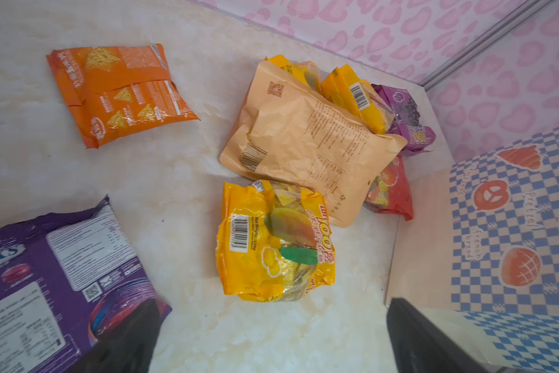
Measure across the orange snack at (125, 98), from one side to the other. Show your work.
Actual size ~ 11.0 cm
Opposite edges: (110, 46), (135, 132)
Apparent size = sqrt((135 - 110)**2 + (132 - 46)**2) = 90 px
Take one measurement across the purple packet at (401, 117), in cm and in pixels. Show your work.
Actual size ~ 16.3 cm
Opposite edges: (383, 85), (421, 151)
Apparent size = sqrt((421 - 383)**2 + (151 - 85)**2) = 76 px
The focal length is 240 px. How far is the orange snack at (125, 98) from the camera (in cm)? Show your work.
Depth = focal length * actual size / apparent size = 240 * 11.0 / 90 = 29.3 cm
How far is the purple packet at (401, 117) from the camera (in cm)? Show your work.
Depth = focal length * actual size / apparent size = 240 * 16.3 / 76 = 51.5 cm
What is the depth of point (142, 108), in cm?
30.6
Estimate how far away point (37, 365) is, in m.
0.195
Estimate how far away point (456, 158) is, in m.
0.772
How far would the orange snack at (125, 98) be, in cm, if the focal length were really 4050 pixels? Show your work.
Depth = focal length * actual size / apparent size = 4050 * 11.0 / 90 = 495.0 cm
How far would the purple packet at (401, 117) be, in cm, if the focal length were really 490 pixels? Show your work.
Depth = focal length * actual size / apparent size = 490 * 16.3 / 76 = 105.1 cm
